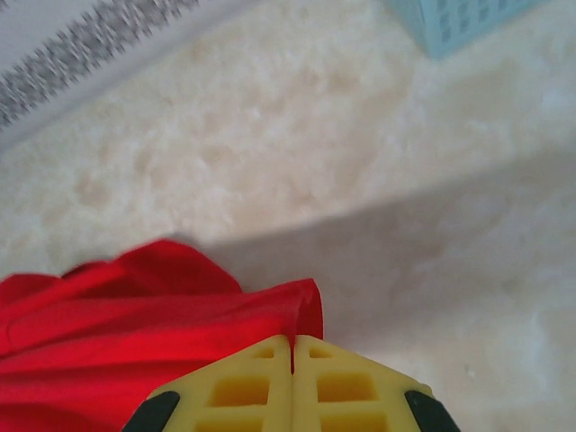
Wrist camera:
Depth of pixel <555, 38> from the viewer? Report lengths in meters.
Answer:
Approximately 0.264 m
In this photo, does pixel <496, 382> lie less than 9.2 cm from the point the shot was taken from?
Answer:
No
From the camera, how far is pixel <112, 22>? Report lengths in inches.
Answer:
Approximately 20.8 in
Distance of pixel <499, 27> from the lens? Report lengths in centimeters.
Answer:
Approximately 29.1 cm
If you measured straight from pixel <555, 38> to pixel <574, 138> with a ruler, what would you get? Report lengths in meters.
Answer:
Approximately 0.091 m
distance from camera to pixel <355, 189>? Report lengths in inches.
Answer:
Approximately 11.7 in
